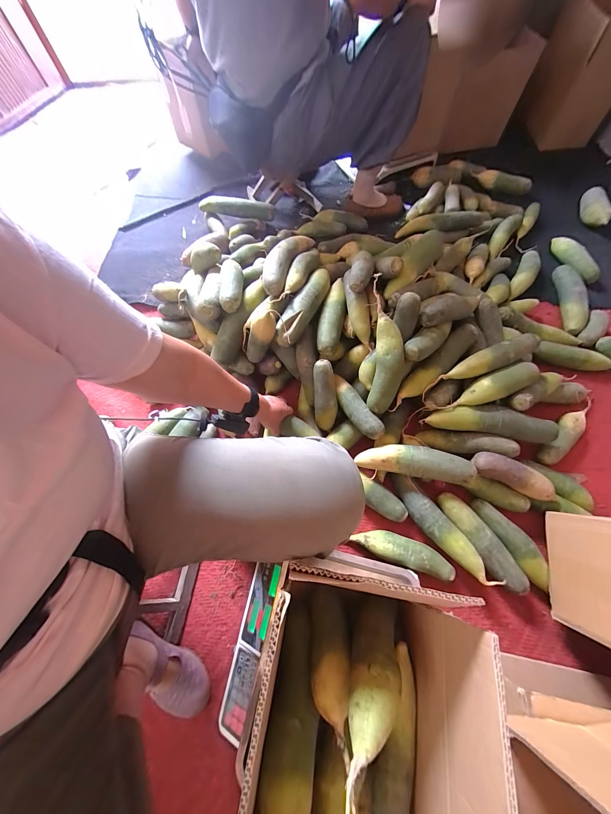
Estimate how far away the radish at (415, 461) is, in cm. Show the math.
Endpoints: (357, 454), (476, 476)
True size ≈ 27.2 cm
Apparent size = √((476 − 357)² + (476 − 454)²) = 121 px
Focal length ≈ 280 px
Depth = focal length × true size / apparent size = 280 × 27.2 / 121 = 62.9 cm
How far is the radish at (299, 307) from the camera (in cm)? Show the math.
Endpoints: (327, 270), (278, 344)
True size ≈ 21.4 cm
Apparent size = √((327 − 278)² + (344 − 270)²) = 89 px
Depth = focal length × true size / apparent size = 280 × 21.4 / 89 = 67.3 cm
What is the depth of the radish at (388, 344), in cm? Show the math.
Endpoints: (378, 294), (371, 411)
True size ≈ 25.2 cm
Apparent size = √((378 − 371)² + (411 − 294)²) = 117 px
Depth = focal length × true size / apparent size = 280 × 25.2 / 117 = 60.3 cm
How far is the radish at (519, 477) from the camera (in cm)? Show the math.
Endpoints: (472, 457), (556, 496)
True size ≈ 20.2 cm
Apparent size = √((556 − 472)² + (496 − 457)²) = 93 px
Depth = focal length × true size / apparent size = 280 × 20.2 / 93 = 60.8 cm
